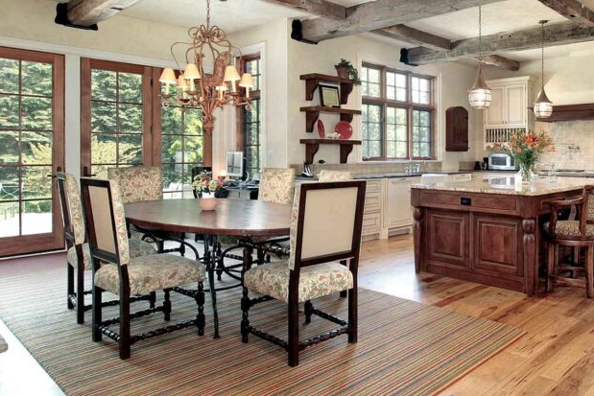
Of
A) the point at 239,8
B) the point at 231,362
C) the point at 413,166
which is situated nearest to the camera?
the point at 231,362

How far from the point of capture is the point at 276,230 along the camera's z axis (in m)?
2.85

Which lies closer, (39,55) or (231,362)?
(231,362)

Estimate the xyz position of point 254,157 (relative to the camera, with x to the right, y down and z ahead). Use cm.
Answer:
(-54, -56, 671)

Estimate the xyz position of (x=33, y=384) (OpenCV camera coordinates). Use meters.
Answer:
(-1.29, 0.92, 2.75)

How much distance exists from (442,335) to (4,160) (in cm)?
487

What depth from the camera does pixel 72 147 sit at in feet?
19.3

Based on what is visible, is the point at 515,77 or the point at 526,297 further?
the point at 515,77

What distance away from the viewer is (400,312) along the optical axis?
352cm

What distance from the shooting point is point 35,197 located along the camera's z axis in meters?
5.82

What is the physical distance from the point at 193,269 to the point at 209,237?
106cm

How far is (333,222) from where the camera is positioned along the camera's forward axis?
2809mm

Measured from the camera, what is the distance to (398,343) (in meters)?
2.98

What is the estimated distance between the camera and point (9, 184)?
5.65 m

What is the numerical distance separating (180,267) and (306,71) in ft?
11.9

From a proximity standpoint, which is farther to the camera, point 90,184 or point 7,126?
point 7,126

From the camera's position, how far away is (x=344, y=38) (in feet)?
20.9

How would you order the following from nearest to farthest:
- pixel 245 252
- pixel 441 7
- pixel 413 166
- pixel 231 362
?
pixel 231 362 → pixel 245 252 → pixel 441 7 → pixel 413 166

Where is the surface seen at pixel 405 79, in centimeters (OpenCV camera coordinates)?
(173, -190, 745)

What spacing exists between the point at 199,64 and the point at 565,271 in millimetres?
3663

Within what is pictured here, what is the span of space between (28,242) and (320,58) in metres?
3.89

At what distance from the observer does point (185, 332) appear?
3.36 m

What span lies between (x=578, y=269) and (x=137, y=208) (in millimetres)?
3722
